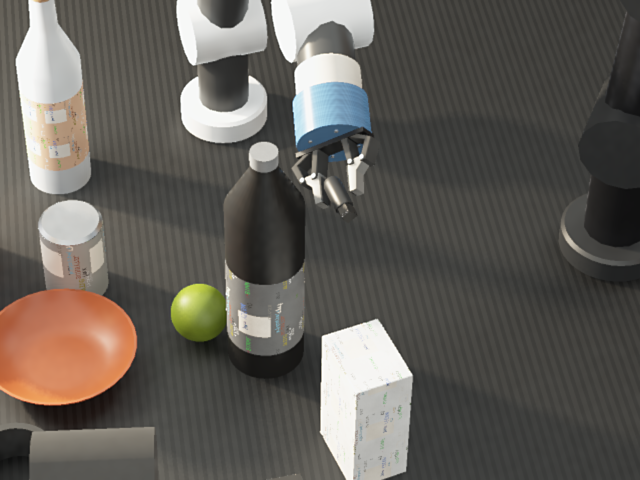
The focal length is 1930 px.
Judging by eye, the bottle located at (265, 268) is 208cm from the camera.
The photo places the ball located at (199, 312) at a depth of 220cm.
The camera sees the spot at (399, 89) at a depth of 257cm.
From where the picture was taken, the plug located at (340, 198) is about 205cm away.
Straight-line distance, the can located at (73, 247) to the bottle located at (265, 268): 26cm.
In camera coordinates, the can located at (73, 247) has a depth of 221cm.
